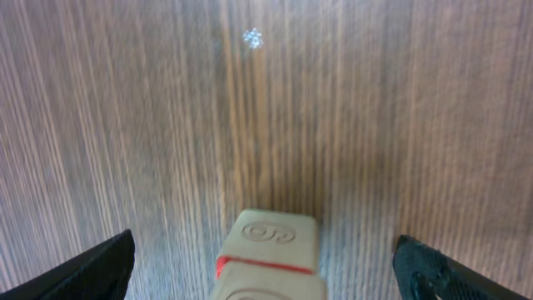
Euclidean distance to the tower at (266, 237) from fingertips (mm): 8
